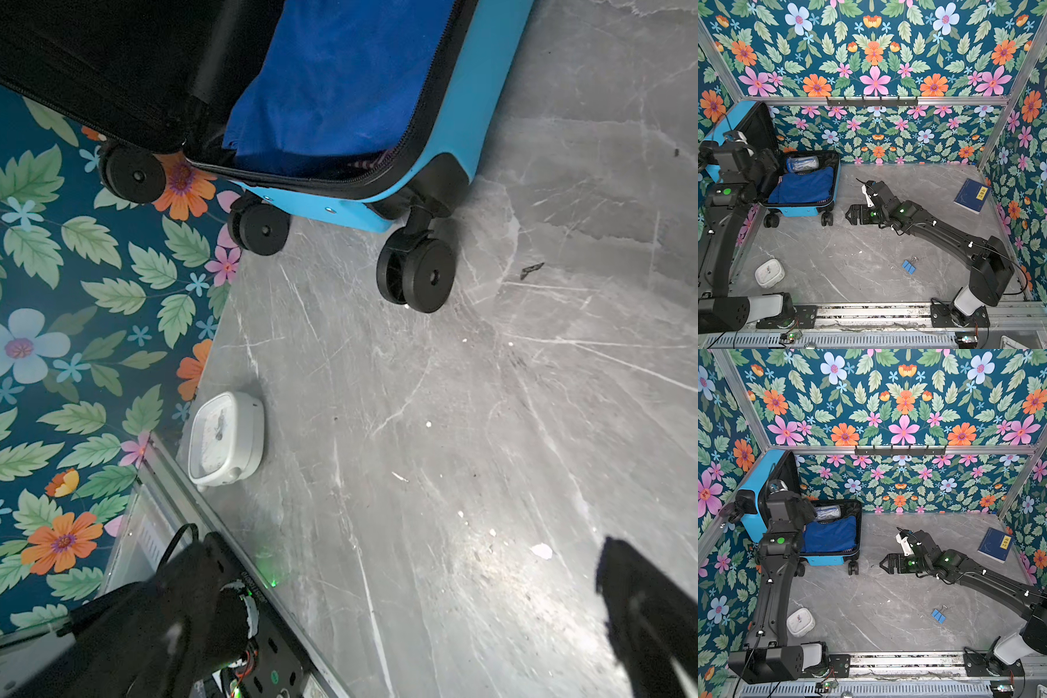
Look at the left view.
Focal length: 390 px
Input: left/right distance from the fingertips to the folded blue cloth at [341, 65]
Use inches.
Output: 2.3 inches left
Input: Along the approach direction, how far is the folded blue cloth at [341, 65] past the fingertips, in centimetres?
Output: 39.8 centimetres
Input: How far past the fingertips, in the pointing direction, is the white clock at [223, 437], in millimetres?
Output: 274 millimetres
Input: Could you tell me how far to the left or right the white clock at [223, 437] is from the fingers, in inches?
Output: 7.5 inches left
